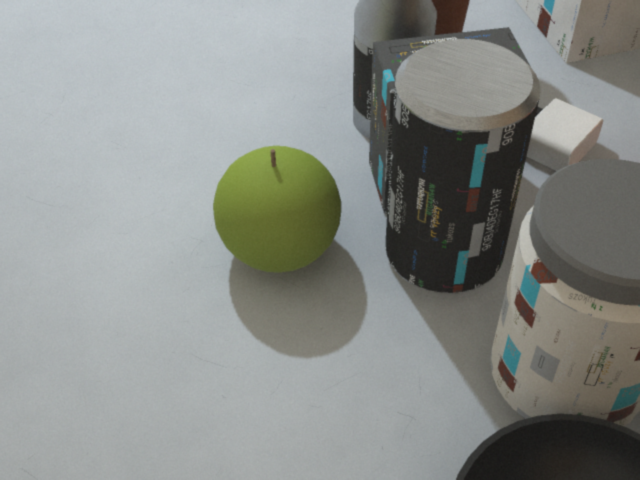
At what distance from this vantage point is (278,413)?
0.400 metres

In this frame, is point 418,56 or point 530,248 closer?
point 530,248

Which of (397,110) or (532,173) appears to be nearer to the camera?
(397,110)

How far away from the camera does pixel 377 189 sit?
49.8 centimetres

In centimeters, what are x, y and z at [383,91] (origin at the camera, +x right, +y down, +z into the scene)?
(3.4, -7.9, 44.0)

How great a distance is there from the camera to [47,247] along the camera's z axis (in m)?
0.475

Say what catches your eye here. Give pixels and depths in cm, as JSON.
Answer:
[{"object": "charger", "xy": [562, 134], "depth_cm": 50.1}]

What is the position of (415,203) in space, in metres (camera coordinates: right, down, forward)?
(0.046, -0.018, 0.403)

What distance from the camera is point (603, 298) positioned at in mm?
314

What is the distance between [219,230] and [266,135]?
12.1 cm

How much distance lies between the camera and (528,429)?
0.359 meters

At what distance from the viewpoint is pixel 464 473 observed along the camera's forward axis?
0.343 meters

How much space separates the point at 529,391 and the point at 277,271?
0.474 feet

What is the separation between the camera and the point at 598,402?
1.178 feet

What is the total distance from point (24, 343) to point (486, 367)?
0.238 meters

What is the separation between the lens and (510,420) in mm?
395

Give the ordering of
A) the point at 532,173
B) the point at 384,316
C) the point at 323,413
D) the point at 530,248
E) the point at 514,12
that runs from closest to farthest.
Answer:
the point at 530,248
the point at 323,413
the point at 384,316
the point at 532,173
the point at 514,12

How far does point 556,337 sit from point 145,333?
0.211 m
